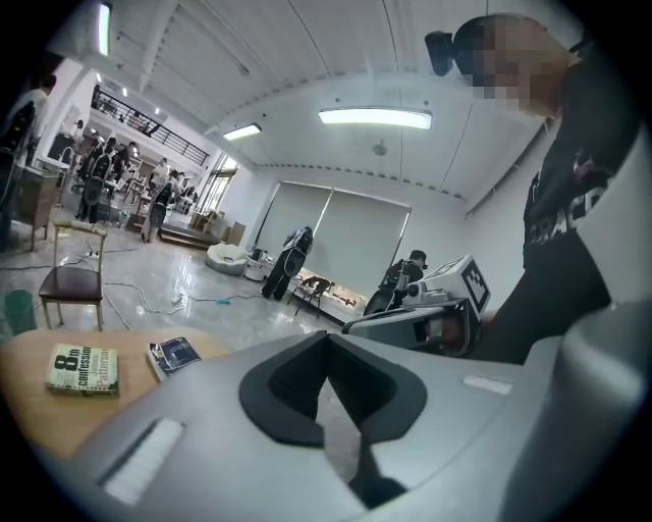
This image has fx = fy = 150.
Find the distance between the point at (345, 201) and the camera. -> 129.4 in
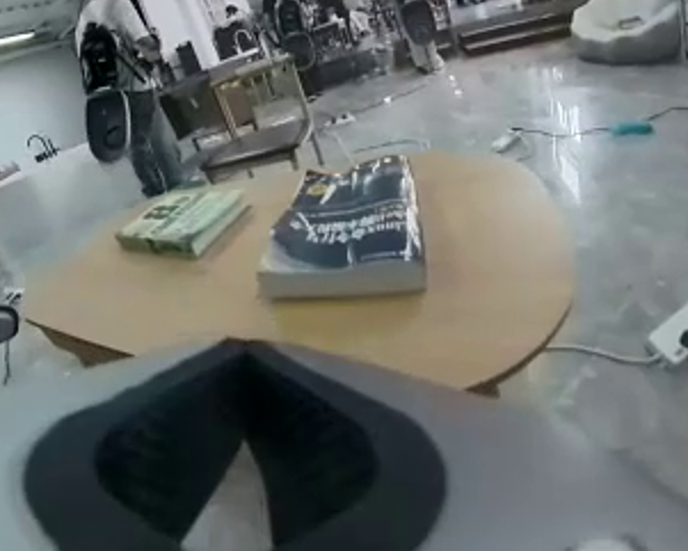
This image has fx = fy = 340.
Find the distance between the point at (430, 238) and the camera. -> 17.2 in
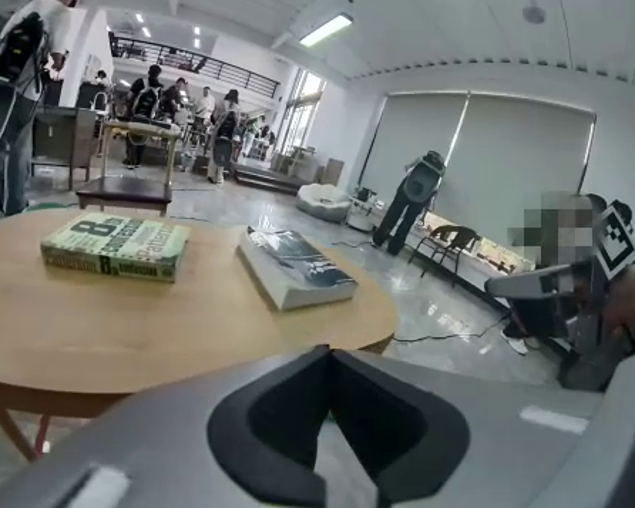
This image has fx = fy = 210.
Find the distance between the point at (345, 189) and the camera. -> 165.1 in
